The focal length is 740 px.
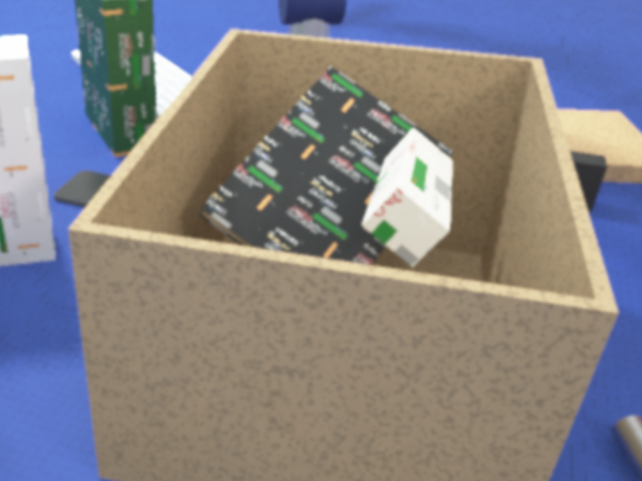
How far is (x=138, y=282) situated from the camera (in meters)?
0.429

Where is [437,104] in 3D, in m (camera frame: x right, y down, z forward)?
(0.113, -0.134, 0.759)

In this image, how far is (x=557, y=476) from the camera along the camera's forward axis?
586 millimetres

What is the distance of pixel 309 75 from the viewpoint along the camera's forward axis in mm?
759

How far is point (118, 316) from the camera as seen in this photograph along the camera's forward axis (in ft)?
1.461

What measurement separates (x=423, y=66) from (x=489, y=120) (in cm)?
8.5

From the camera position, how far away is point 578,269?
446 millimetres

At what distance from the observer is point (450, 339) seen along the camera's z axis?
41.9 centimetres

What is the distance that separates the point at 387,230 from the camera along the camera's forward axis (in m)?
0.503

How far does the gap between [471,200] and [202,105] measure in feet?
1.038

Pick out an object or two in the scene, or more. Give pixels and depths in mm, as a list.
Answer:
- book [314,175]: 647 mm

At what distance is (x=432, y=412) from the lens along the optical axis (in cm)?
44.9

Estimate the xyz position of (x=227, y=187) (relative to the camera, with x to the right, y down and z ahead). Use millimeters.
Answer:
(-79, -44, 616)
